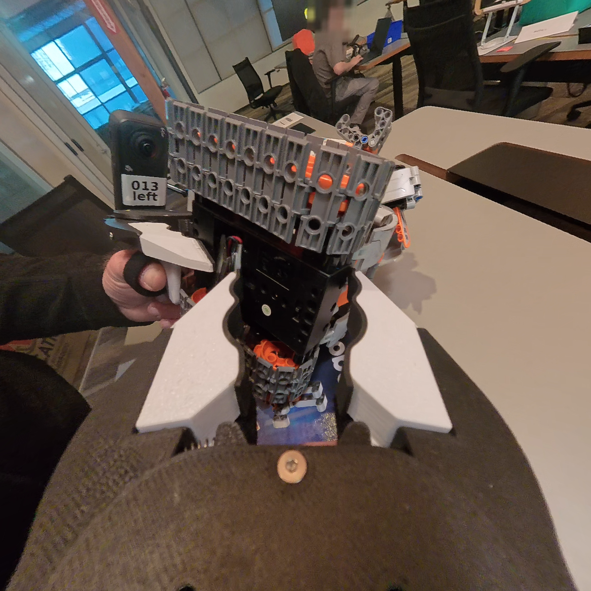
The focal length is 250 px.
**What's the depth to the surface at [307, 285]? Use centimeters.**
Looks like 12.3 centimeters.

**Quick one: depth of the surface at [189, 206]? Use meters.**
Close to 0.725 meters.

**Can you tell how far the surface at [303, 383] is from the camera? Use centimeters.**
The surface at [303, 383] sits about 17.2 centimeters away.

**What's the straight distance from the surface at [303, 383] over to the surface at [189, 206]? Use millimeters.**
714 millimeters or so.

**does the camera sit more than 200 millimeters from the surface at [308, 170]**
no

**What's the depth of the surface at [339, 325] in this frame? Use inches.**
6.7 inches from the camera.

